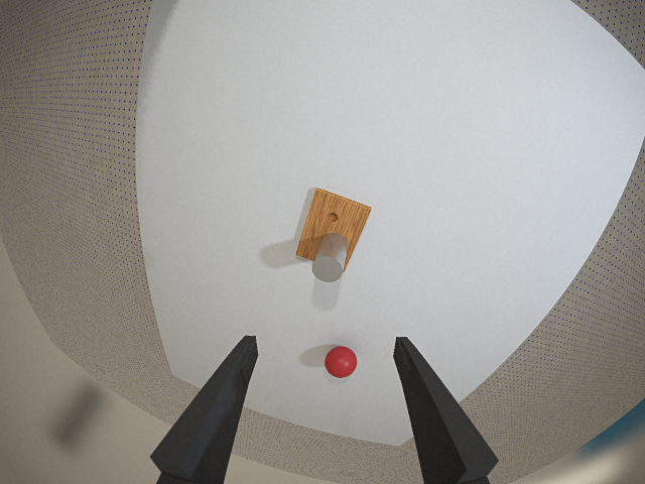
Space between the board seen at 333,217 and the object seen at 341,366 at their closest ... 15.3 centimetres
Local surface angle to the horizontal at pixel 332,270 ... 0°
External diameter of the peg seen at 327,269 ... 3.6 centimetres
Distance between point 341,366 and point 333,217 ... 24.7 centimetres
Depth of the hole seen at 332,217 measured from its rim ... 0.6 centimetres
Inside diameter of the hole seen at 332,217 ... 1.3 centimetres
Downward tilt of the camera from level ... 59°
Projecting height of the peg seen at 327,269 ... 5.7 centimetres
